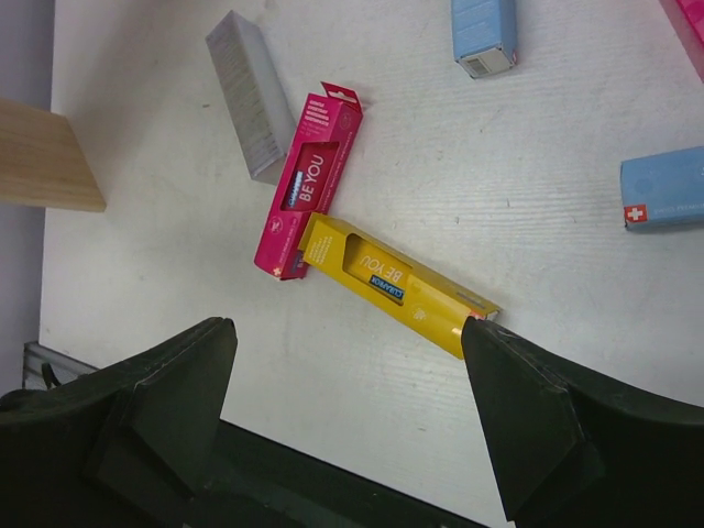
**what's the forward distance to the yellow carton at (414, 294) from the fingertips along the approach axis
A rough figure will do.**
102 mm

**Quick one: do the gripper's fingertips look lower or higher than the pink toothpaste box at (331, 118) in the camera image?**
Lower

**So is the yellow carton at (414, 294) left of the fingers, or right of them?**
Right

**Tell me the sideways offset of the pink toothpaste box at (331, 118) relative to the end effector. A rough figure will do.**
12 mm left

